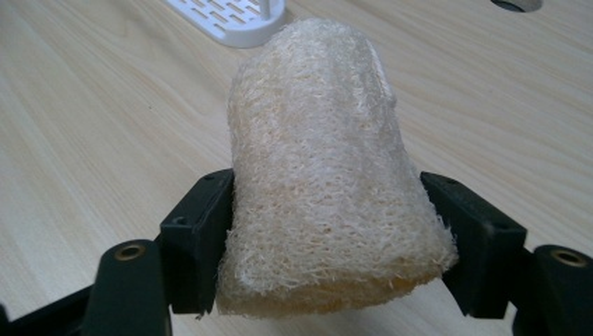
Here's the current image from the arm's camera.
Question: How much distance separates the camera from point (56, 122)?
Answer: Approx. 20.5 centimeters.

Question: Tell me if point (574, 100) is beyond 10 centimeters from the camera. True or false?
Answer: True.

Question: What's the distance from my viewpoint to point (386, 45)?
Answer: Approx. 24.8 centimeters.

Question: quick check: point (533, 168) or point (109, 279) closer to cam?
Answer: Point (109, 279).

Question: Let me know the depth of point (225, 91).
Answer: Approx. 22.0 centimeters.

